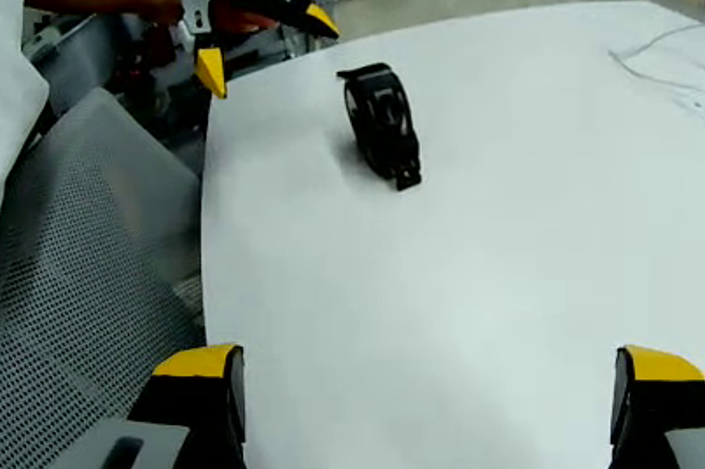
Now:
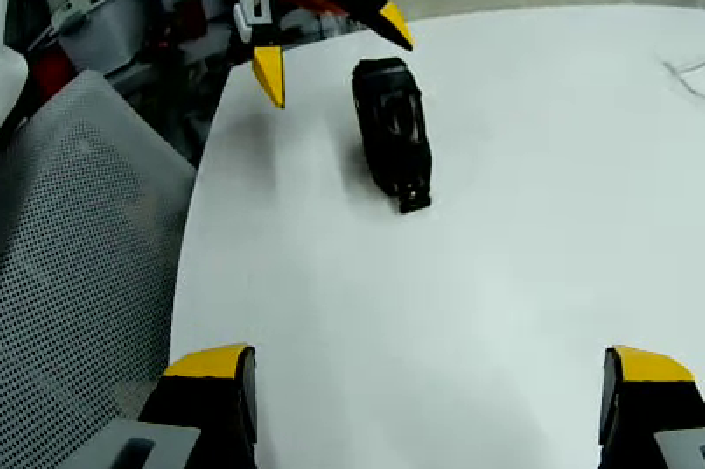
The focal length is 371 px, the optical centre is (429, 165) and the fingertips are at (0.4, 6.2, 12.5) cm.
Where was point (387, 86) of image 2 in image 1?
[379, 85]
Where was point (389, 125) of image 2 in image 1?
[383, 116]
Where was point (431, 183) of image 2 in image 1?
[420, 164]
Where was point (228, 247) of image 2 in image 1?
[241, 243]
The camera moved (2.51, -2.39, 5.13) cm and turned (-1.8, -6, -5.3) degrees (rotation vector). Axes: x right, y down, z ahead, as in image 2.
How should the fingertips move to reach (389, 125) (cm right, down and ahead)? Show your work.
Same point in image 1: (383, 116)
Lens distortion: small
Without the rotation = (383, 116) rotated by (1.8, 6, 5.3) degrees = (427, 102)
Shift in x = 427 - 389 = 38 px
Pixels from centre = 427 - 429 = -2 px
Depth = (focal length * move right - pixels from centre * move ahead) / shift = (371 * 2.51 - (-2) * 5.13) / 38 = (931.21 - (-10.26)) / 38 = 941.47 / 38 = 24.8 cm
Right of the camera = (x - centre x) * depth / focal length = (389 - 429) * 24.8 / 371 = -2.7 cm
Down from the camera = (y - centre y) * depth / focal length = (125 - 165) * 24.8 / 371 = -2.7 cm
From the fingertips = (right, down, depth) - fingertips = (-2.7, -2.7, 24.8) - (0.4, 6.2, 12.5) = (-3.1, -8.9, 12.3) cm
Would closing now pinch that exact spot? no
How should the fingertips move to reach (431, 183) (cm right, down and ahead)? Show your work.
Same point in image 1: (420, 164)
Lens distortion: small
Without the rotation = (420, 164) rotated by (1.8, 6, 5.3) degrees = (460, 153)
Shift in y = 153 - 183 = -30 px
Pixels from centre = 153 - 165 = -12 px
Depth = (focal length * move down - pixels from centre * move ahead) / shift = (371 * (-2.39) - (-12) * 5.13) / (-30) = (-886.69 - (-61.56)) / (-30) = -825.13 / (-30) = 27.5 cm
Right of the camera = (x - centre x) * depth / focal length = (431 - 429) * 27.5 / 371 = 0.1 cm
Down from the camera = (y - centre y) * depth / focal length = (183 - 165) * 27.5 / 371 = 1.3 cm
From the fingertips = (right, down, depth) - fingertips = (0.1, 1.3, 27.5) - (0.4, 6.2, 12.5) = (-0.3, -4.9, 15.0) cm
Would closing now pinch that exact spot? no
